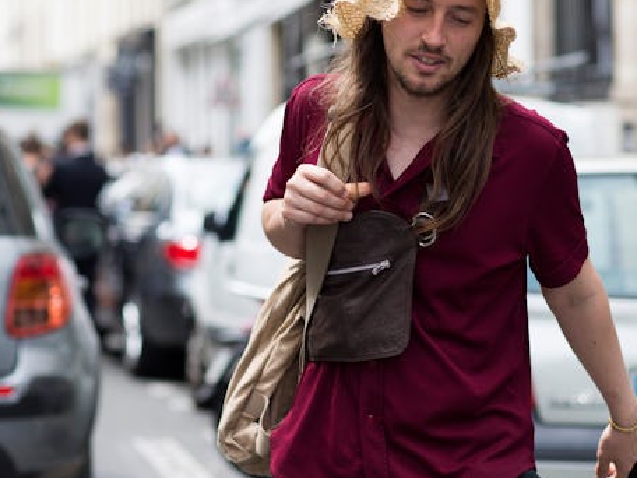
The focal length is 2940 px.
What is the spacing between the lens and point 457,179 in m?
4.81

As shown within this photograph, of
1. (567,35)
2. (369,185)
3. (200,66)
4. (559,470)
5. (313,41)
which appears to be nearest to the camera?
(369,185)

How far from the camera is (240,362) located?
5.23 m

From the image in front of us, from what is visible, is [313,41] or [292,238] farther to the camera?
[313,41]

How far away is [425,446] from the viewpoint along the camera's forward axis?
4.83 meters

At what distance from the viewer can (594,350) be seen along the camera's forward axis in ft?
16.7

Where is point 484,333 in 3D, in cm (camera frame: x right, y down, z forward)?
(27, 16, 487)

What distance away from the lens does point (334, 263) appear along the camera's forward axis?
4.93 metres

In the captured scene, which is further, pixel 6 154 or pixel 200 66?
pixel 200 66

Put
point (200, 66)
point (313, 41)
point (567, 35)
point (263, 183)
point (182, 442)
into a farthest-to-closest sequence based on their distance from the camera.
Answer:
point (200, 66), point (313, 41), point (567, 35), point (182, 442), point (263, 183)

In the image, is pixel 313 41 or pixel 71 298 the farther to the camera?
pixel 313 41

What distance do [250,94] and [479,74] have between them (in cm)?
5417

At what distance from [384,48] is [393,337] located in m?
0.53

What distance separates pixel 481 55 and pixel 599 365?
22.9 inches

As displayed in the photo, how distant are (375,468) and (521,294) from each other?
415 millimetres

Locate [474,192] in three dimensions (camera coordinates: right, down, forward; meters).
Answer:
(0.26, -0.08, 4.82)

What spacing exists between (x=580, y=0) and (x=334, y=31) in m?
26.1

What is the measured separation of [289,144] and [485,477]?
713 mm

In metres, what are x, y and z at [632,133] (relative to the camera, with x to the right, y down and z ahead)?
(2.96, -1.00, 27.73)

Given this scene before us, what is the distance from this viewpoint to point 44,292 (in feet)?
31.2

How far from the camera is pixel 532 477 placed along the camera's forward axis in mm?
4977

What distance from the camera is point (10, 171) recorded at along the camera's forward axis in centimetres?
1007

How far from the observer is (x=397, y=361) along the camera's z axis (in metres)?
4.84
